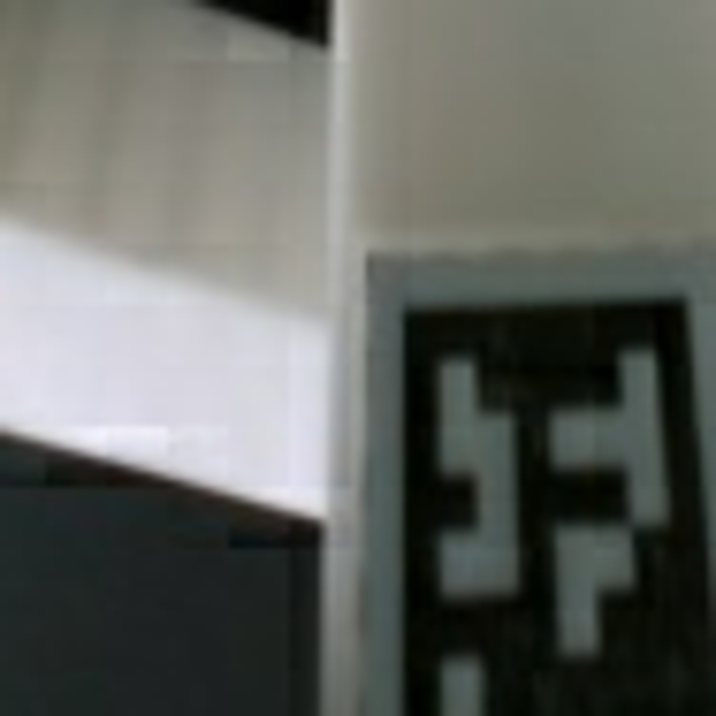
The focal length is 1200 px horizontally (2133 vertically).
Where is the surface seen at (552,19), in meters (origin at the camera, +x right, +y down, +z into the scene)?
(0.013, -0.013, 0.081)

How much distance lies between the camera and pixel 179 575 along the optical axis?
0.690 ft

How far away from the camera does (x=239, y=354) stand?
0.481 feet

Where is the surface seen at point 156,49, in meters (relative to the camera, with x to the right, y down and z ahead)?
(-0.025, -0.022, 0.155)

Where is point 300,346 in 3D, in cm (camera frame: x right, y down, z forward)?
(-0.7, -0.1, 14.6)

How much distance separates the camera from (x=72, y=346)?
14.7 cm

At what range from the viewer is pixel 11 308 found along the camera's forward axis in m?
0.145

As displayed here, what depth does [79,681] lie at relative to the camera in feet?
0.733

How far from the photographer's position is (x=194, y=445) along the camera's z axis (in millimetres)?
153

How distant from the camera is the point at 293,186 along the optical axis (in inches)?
5.96

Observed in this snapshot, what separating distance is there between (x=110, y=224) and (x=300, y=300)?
0.073 feet

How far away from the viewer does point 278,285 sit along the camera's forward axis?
5.71 inches

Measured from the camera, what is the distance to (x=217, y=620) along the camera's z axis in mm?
215
